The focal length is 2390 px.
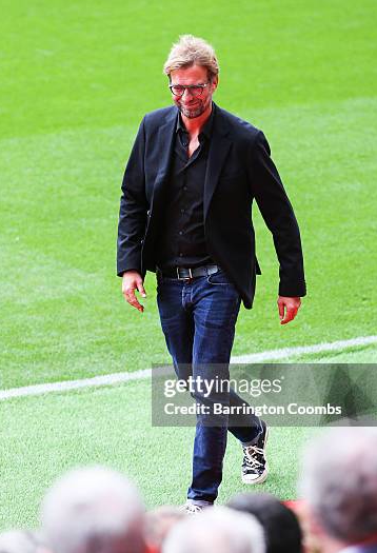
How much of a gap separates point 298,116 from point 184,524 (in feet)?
59.6

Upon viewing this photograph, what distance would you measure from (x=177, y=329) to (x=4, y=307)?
4.93 m

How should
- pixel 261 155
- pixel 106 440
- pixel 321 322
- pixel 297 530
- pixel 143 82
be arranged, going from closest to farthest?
pixel 297 530 → pixel 261 155 → pixel 106 440 → pixel 321 322 → pixel 143 82

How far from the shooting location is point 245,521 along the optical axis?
5.99 meters

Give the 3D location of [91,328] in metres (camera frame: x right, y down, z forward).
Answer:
(-0.62, 0.33, 15.16)

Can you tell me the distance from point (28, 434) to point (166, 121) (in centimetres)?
247

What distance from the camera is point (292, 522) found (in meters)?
7.04

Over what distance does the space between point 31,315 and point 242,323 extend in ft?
4.57

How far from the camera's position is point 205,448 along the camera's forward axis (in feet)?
35.3

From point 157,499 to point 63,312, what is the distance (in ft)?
14.3

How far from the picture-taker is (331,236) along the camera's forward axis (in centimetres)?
1794

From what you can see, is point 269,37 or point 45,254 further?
point 269,37

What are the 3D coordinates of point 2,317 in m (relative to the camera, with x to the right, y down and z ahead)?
(-1.20, 0.27, 15.47)

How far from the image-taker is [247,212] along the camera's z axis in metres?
10.9

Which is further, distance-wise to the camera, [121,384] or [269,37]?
[269,37]

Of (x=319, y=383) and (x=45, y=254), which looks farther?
(x=45, y=254)

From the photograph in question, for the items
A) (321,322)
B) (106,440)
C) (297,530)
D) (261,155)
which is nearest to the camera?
(297,530)

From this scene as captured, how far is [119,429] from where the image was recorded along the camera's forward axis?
12.7 m

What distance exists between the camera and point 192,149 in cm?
1068

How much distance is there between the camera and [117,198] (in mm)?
19599

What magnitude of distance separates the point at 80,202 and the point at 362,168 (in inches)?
108

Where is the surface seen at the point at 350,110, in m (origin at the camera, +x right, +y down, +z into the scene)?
(1.64, -1.69, 24.28)

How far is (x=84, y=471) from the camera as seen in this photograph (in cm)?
578
